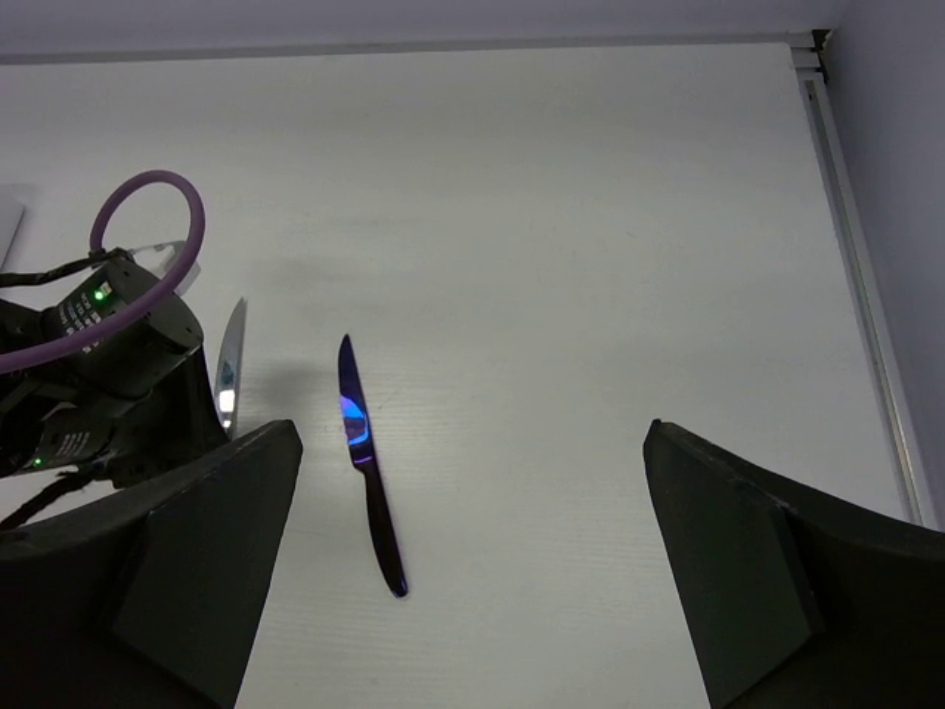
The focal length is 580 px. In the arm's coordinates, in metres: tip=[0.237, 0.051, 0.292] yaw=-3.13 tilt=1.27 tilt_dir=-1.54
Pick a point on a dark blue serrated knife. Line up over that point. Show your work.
Dark blue serrated knife: pixel (359, 435)
Where the gripper would land: (499, 544)
Offset right in the picture ≈ -0.109 m
Offset up in the picture ≈ 0.082 m
Picture right, in the arm's axes = (cos(yaw), sin(yaw)) = (cos(-3.13), sin(-3.13)) = (-1.000, -0.012)
Picture up, in the arm's axes = (-sin(yaw), cos(yaw)) = (0.012, -1.000)
Move = offset right × picture right + offset up × picture up = -0.109 × (-1.000, -0.012) + 0.082 × (0.012, -1.000) = (0.110, -0.081) m
Target = tip + move = (0.237, 0.051) + (0.110, -0.081) = (0.347, -0.030) m
Length of the move = √(0.110² + (-0.081)²) = 0.137 m
Lined up before the move (within 0.02 m)? 0.137 ≥ 0.02, so no
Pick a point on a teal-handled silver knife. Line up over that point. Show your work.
Teal-handled silver knife: pixel (231, 350)
Where the gripper would land: (499, 544)
Offset right in the picture ≈ -0.226 m
Offset up in the picture ≈ 0.157 m
Picture right, in the arm's axes = (cos(yaw), sin(yaw)) = (cos(-3.13), sin(-3.13)) = (-1.000, -0.012)
Picture up, in the arm's axes = (-sin(yaw), cos(yaw)) = (0.012, -1.000)
Move = offset right × picture right + offset up × picture up = -0.226 × (-1.000, -0.012) + 0.157 × (0.012, -1.000) = (0.228, -0.154) m
Target = tip + move = (0.237, 0.051) + (0.228, -0.154) = (0.465, -0.103) m
Length of the move = √(0.228² + (-0.154)²) = 0.275 m
Lined up before the move (within 0.02 m)? 0.275 ≥ 0.02, so no
